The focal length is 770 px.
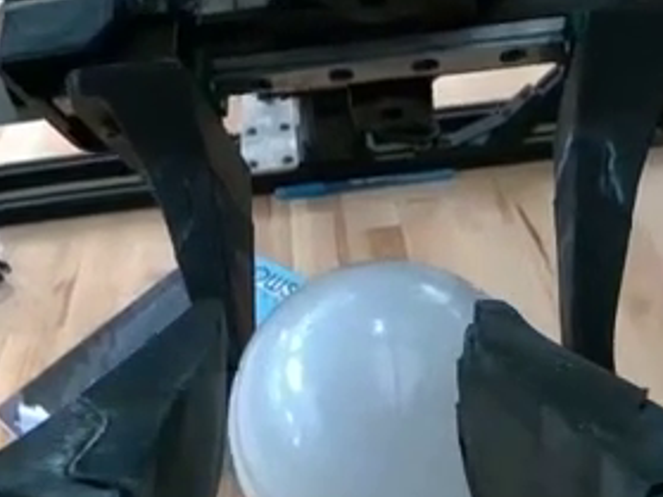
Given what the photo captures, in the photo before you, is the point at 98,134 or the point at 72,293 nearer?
the point at 98,134

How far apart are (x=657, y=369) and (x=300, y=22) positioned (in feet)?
1.272

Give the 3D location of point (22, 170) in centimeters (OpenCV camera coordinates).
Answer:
(-29.1, -7.3, 70.0)

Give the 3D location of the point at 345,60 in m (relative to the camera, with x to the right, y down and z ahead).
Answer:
(0.003, -0.046, 0.185)

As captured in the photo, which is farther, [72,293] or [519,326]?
[72,293]

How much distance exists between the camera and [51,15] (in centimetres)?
18.1

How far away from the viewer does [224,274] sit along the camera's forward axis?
185mm

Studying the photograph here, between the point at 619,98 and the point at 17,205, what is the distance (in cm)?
60.3

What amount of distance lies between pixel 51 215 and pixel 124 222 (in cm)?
7.3

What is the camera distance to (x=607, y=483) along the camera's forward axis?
66mm

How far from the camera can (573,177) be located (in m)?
0.172

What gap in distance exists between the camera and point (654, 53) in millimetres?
164

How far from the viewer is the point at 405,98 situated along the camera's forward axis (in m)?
0.199

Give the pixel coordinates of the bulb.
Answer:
[357, 403]

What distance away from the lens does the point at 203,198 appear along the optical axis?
18.3 cm

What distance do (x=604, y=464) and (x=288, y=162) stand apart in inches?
23.58

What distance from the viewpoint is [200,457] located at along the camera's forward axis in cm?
8.2

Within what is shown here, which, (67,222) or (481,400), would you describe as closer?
(481,400)
